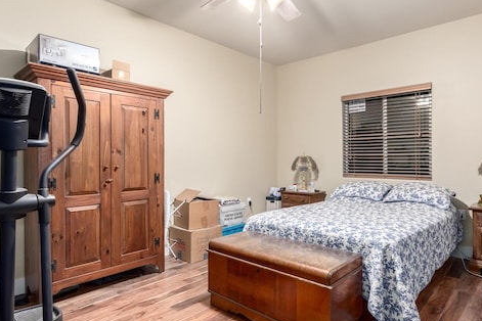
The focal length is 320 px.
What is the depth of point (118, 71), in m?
3.002
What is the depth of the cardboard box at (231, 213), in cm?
409.4
